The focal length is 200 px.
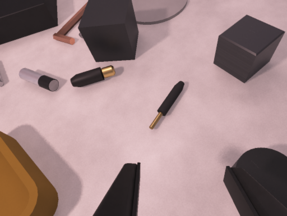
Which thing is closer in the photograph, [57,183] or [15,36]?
[57,183]

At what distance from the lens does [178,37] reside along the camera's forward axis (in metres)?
0.232

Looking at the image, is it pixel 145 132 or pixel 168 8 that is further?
pixel 168 8

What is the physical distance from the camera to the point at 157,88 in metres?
0.199

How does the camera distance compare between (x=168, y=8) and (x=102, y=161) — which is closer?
(x=102, y=161)

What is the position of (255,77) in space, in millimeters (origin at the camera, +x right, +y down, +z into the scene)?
(107, -29, 186)

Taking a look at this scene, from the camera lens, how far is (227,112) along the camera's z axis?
17.3 cm

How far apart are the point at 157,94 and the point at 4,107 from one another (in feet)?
0.569

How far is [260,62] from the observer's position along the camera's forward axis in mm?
174

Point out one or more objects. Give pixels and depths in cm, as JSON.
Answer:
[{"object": "coaster", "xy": [157, 10], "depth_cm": 25.9}, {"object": "block", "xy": [246, 47], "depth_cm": 15.9}, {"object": "plug", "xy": [168, 102], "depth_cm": 17.8}, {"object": "cylinder", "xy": [267, 170], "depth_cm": 12.3}, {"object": "hex key", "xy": [69, 28], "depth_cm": 27.1}, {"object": "battery", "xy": [39, 79], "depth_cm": 21.5}]

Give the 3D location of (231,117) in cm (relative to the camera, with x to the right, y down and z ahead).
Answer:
(7.7, 0.9, 17.0)

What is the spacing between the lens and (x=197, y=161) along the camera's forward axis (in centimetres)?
15.6

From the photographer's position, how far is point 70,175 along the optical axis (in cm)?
16.8

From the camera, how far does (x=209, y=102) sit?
0.593 feet

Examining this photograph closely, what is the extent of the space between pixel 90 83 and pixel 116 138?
0.233ft

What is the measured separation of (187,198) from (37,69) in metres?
0.225

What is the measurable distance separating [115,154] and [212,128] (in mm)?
87

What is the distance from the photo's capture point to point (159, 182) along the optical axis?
6.02 inches
